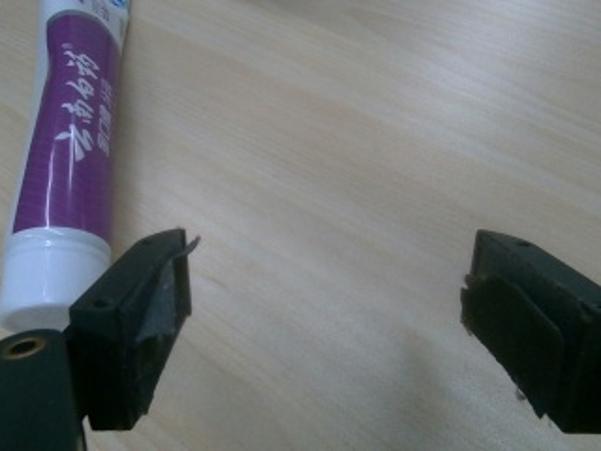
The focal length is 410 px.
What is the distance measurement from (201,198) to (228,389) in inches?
2.79

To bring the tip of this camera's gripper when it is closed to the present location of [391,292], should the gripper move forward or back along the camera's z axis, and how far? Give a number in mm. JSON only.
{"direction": "forward", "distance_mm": 25}

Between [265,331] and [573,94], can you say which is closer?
[265,331]

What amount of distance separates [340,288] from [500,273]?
6.1 centimetres

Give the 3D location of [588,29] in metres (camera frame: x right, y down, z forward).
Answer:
(0.146, -0.099, 0.209)

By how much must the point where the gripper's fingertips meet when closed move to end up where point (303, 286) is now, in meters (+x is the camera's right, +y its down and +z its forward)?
(-0.005, 0.014, 0.026)

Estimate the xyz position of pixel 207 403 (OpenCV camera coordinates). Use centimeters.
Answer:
(-2.8, 5.3, 12.0)

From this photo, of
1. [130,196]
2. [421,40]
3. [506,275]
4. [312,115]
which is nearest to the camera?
[506,275]

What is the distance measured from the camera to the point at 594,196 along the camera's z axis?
6.19 inches

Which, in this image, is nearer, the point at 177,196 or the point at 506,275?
the point at 506,275

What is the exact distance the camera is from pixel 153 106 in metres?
0.181

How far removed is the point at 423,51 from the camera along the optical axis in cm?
20.0

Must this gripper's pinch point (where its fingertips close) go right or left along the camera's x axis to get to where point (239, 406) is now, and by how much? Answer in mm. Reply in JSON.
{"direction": "left", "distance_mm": 24}

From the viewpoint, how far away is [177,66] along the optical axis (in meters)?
0.195

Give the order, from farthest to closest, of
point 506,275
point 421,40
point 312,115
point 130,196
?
1. point 421,40
2. point 312,115
3. point 130,196
4. point 506,275

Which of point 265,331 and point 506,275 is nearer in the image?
point 506,275

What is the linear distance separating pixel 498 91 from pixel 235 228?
0.134 meters

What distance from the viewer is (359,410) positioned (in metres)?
0.119

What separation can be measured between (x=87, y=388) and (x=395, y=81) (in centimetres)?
17.4

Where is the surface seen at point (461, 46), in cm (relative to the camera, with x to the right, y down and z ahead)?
(7.9, -8.8, 20.2)

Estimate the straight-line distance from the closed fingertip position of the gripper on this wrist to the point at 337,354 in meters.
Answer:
0.037

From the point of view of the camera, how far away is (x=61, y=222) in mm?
119

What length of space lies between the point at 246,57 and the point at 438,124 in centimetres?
9.6

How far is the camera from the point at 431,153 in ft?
0.551

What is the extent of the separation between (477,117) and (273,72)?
0.094m

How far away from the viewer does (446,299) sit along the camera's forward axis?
136mm

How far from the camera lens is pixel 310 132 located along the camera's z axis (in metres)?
0.173
